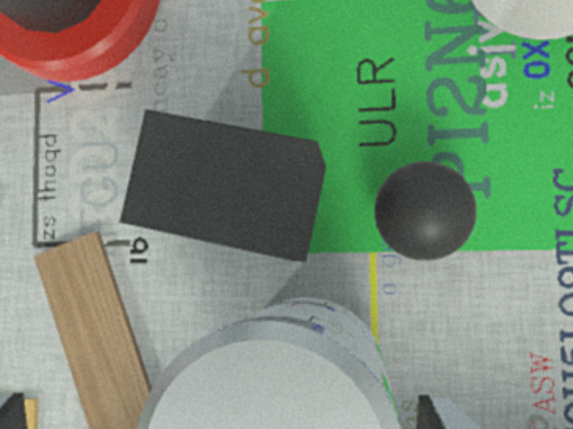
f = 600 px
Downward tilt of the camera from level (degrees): 81 degrees
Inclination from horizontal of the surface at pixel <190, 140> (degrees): 0 degrees
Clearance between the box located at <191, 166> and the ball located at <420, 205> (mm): 24 millimetres
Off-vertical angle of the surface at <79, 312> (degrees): 90 degrees
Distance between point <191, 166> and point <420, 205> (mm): 85 millimetres
